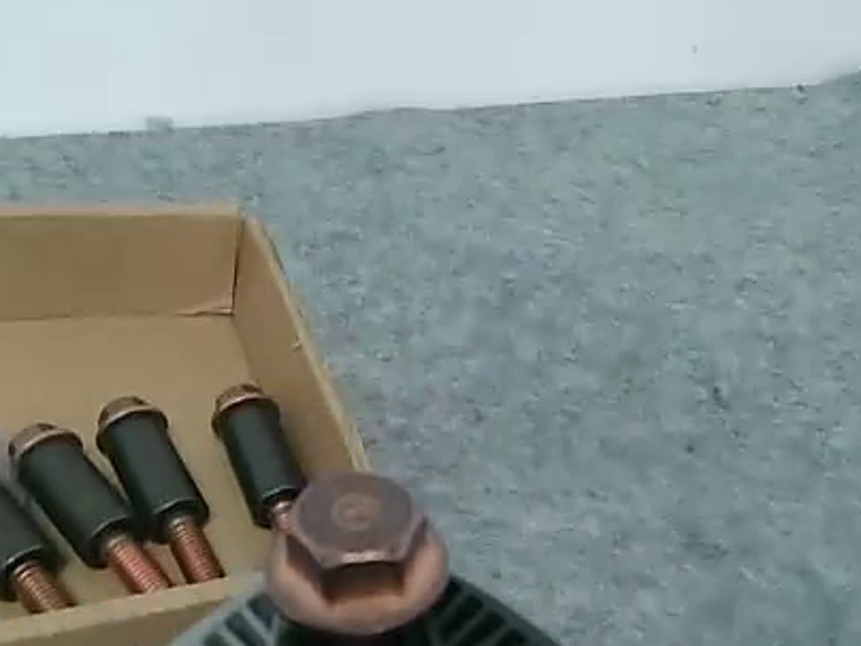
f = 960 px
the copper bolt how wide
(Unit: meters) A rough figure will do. 0.02 meters wide.
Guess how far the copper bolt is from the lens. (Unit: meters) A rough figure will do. It's roughly 0.11 meters from the lens.
